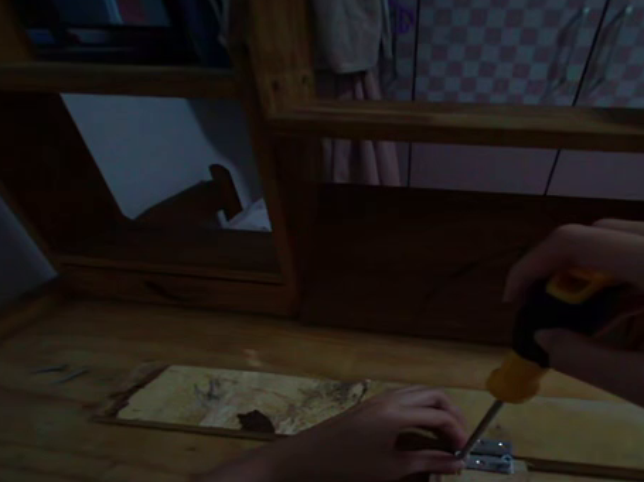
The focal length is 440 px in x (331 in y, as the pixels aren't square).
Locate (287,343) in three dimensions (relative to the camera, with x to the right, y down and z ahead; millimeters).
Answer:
(-40, 147, 466)

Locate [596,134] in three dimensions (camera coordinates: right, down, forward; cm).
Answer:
(19.1, -9.5, 32.3)

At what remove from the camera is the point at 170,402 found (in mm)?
362

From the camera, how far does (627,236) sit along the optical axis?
130mm

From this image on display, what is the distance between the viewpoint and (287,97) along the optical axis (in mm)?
428

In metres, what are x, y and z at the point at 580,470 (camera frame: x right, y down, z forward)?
(0.180, 0.209, 0.244)

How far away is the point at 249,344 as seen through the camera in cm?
46.9

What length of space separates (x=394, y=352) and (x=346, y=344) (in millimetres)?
54

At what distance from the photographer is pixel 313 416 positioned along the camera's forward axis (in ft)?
1.07

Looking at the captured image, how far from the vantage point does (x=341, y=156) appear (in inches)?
45.31

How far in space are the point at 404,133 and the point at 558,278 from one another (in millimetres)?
250

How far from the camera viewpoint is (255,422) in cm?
32.7

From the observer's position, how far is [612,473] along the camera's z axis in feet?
0.79

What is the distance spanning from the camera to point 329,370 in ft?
1.34
